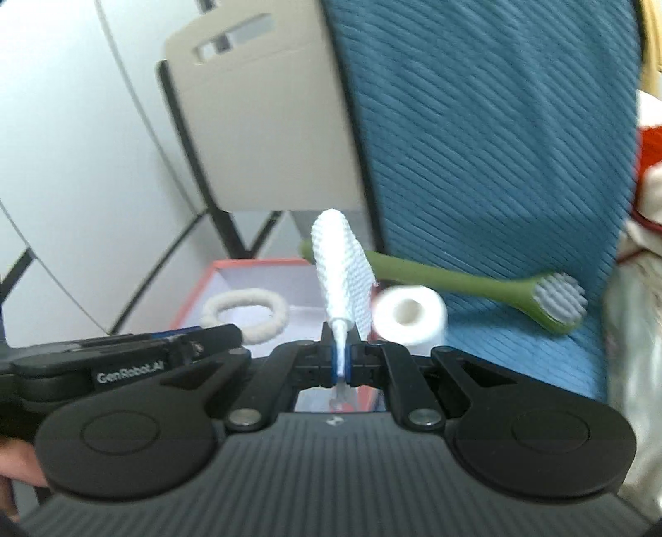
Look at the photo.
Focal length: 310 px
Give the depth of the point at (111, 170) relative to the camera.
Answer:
46.5 centimeters.
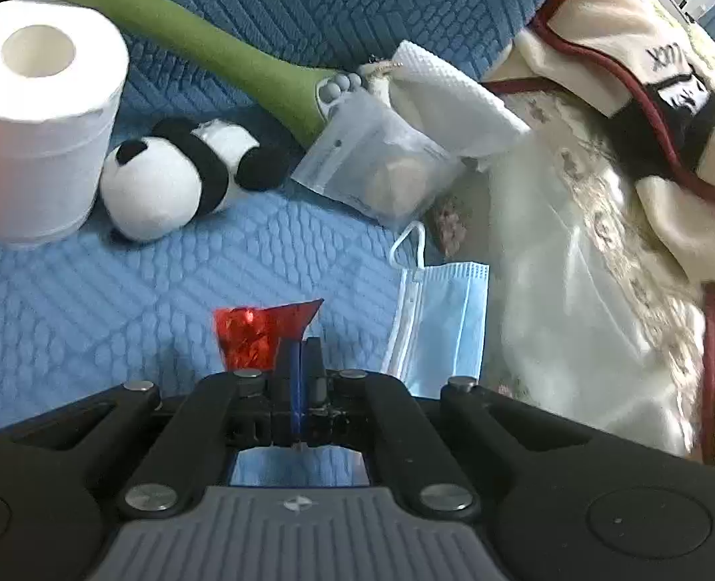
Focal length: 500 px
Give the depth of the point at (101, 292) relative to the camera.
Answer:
24.9 centimeters.
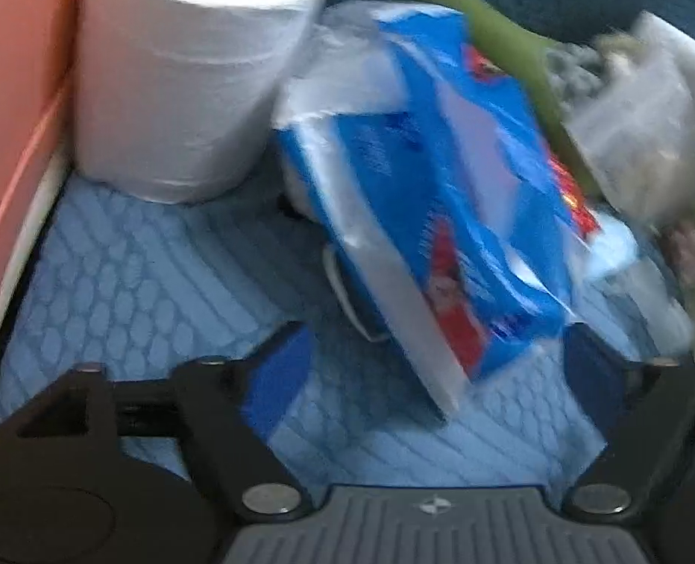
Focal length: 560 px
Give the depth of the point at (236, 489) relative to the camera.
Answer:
6.9 centimeters.
